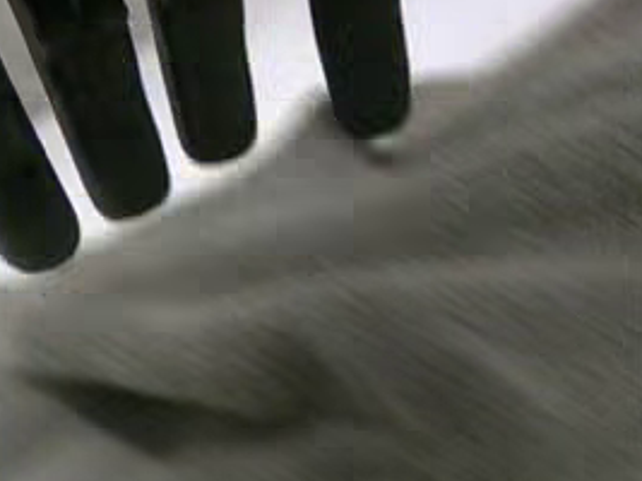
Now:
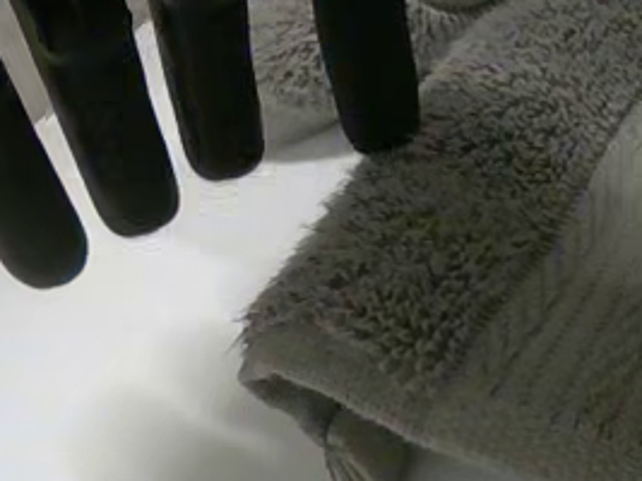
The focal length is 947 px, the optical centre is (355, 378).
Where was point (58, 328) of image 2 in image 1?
out of view
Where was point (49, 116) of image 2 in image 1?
out of view
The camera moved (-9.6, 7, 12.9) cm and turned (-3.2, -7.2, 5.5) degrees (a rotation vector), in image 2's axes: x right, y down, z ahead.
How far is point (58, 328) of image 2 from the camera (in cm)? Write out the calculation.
In image 1: out of view, so can't triangulate
Depth ≈ 38.8 cm
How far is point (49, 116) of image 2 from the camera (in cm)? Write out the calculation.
In image 1: out of view, so can't triangulate
Depth ≈ 57.6 cm
